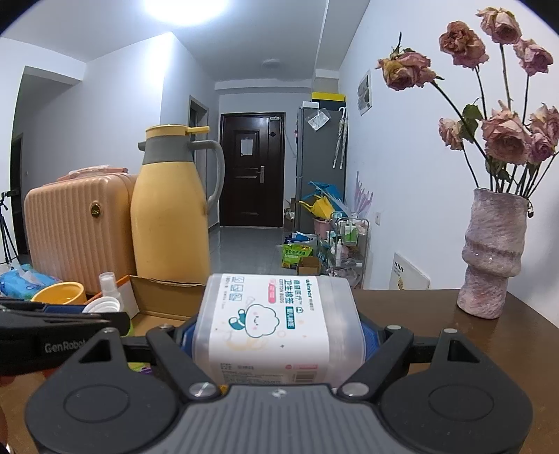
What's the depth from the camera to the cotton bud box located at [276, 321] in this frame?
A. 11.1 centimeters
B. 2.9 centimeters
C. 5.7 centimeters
A
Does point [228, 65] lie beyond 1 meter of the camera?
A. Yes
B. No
A
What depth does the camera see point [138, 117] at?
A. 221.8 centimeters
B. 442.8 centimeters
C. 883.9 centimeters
A
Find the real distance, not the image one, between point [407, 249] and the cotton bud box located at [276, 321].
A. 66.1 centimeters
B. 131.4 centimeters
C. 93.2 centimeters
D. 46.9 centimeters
B
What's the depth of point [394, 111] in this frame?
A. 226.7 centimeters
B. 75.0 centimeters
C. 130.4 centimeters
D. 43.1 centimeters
C
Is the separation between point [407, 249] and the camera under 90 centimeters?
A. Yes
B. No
B
